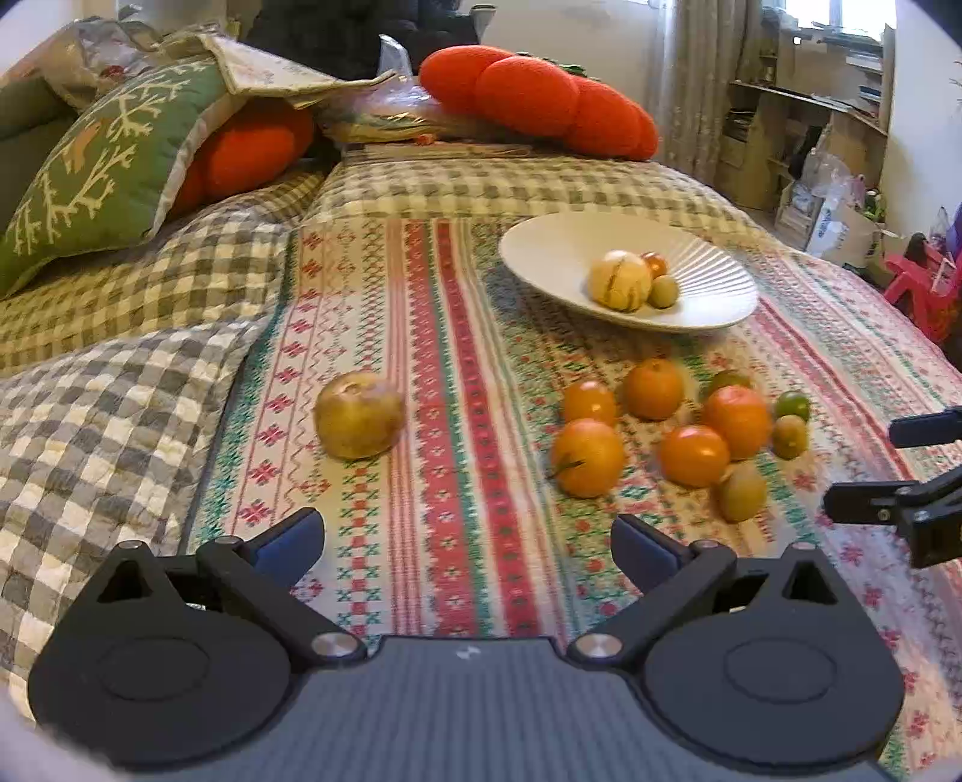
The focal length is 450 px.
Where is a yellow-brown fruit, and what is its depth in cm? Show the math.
Pixel: (360, 414)
Opposite edges: (314, 421), (405, 410)
Apparent size = √((405 − 314)² + (421 − 410)²) = 92 px
Real size ≈ 4.8 cm
Depth = focal length × real size ÷ apparent size = 450 × 4.8 ÷ 92 = 23.5 cm
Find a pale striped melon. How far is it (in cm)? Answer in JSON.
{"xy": [619, 281], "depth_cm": 31.1}
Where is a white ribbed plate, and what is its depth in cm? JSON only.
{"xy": [541, 253], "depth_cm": 36.2}
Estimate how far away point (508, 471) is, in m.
0.231
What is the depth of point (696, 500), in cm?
21.1
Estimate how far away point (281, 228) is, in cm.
35.2
